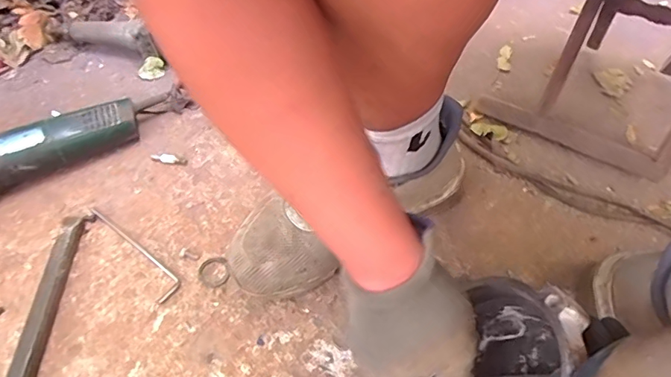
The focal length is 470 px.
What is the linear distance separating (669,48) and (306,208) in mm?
827

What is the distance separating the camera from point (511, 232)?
1.883 feet

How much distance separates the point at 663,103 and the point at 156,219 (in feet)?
2.512

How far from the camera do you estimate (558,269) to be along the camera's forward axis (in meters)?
0.549

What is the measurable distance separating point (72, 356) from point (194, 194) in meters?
0.225

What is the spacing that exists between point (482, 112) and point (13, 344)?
649 millimetres

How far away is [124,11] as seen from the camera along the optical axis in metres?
0.865

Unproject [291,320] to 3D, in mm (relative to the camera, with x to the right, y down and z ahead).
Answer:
(-48, 143, 513)

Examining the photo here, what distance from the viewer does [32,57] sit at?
0.797m

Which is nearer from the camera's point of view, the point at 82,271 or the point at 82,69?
the point at 82,271

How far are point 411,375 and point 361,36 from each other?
8.99 inches

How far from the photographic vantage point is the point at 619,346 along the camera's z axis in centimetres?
28.3

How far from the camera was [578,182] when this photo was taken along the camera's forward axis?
62.0 cm

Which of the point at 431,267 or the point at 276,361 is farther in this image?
the point at 276,361

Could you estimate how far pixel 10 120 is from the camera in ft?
2.331

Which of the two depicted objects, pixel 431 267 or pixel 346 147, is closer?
pixel 346 147

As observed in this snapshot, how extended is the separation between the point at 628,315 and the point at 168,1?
46.8 cm

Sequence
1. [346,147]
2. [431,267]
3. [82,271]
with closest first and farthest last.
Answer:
[346,147] < [431,267] < [82,271]

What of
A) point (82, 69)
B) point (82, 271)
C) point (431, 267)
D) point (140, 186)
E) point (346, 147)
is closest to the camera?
point (346, 147)

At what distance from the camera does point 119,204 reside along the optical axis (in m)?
0.607

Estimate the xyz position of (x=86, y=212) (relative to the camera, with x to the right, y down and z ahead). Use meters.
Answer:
(-0.322, 0.031, 0.608)

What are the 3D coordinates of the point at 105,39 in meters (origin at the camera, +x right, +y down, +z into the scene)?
(-0.393, -0.255, 0.804)

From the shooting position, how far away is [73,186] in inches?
24.66
